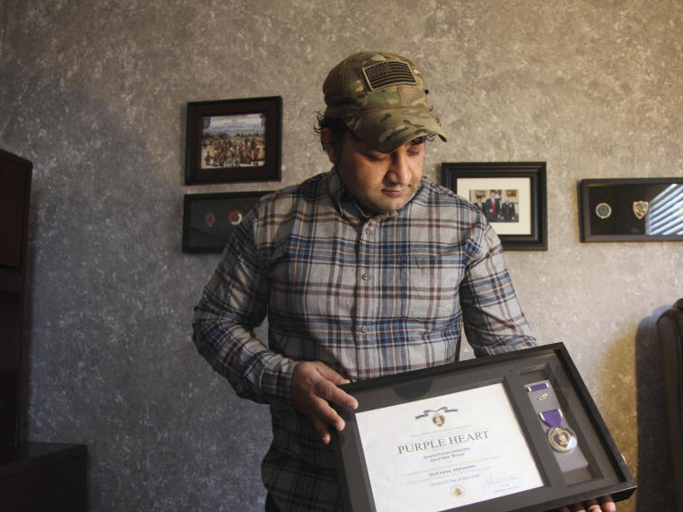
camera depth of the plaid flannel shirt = 100.6 centimetres.
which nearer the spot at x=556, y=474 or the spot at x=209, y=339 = The spot at x=556, y=474.
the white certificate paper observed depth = 90.9 centimetres.
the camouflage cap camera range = 94.4 centimetres.
